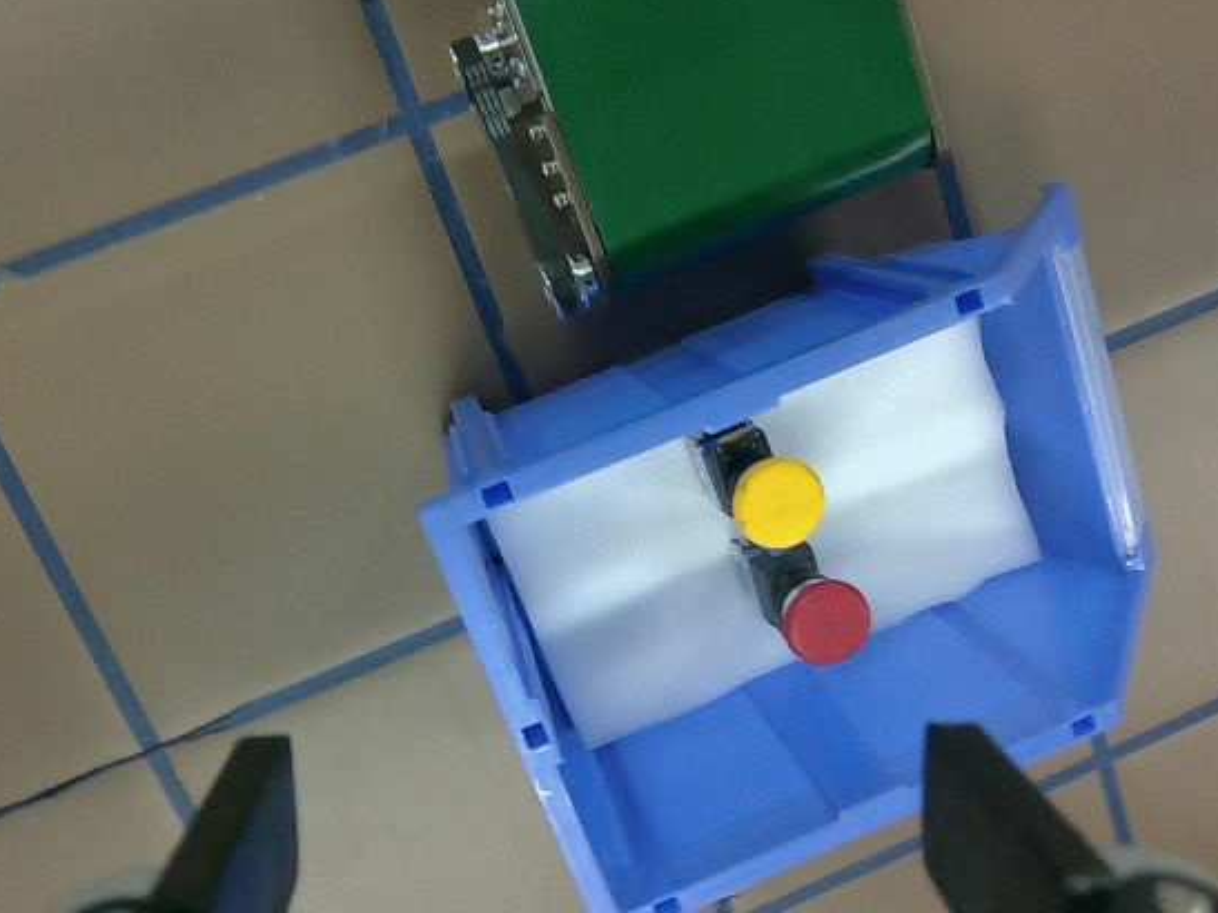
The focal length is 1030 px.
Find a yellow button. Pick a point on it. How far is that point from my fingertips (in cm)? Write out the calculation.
Where the fingertips would meet: at (603, 759), depth ≈ 16.0 cm
Yellow button: at (780, 499), depth ≈ 42.3 cm
Ahead = object depth - fingertip depth = 42.3 - 16.0 = 26.3 cm
Right of the fingertips ≈ 9.0 cm
Down from the fingertips ≈ -0.7 cm
Distance = √(ahead² + right² + down²) = √(26.3² + 9.0² + (-0.7)²) = 27.8 cm
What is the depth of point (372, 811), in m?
0.535
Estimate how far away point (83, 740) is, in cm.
50.8
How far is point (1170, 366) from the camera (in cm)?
54.8
